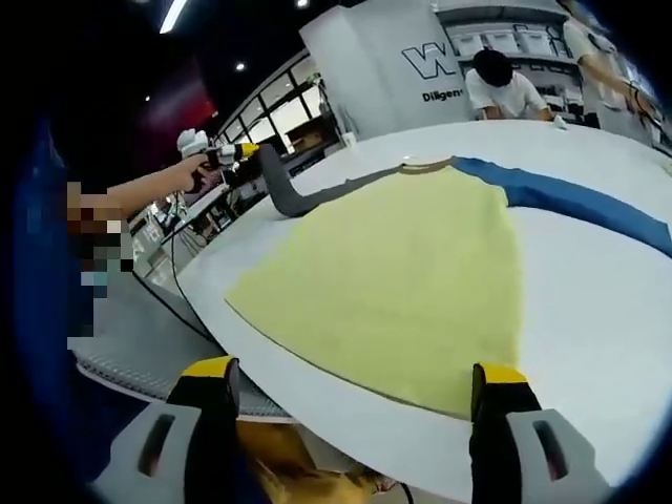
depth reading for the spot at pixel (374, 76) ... 6.4 ft
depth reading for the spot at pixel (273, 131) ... 12.8 ft
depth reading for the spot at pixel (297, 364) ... 0.6 ft
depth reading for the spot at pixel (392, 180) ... 1.4 ft
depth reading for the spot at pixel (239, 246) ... 1.6 ft
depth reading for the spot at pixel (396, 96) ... 6.9 ft
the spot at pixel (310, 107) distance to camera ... 10.5 ft
